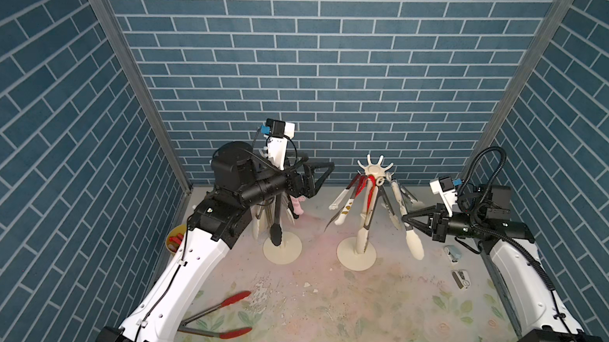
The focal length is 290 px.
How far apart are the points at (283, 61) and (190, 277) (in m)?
0.711
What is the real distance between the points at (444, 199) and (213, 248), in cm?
50.6
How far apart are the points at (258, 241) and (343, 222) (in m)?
0.388
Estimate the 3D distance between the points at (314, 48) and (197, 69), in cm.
36.7
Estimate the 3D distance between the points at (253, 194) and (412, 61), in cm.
68.8
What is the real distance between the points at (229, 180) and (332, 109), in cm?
64.5
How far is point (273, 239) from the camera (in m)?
0.840
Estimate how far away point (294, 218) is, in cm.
92.4
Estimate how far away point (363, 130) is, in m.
1.057
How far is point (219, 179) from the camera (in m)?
0.478
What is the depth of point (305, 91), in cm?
95.0
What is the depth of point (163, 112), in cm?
100.0
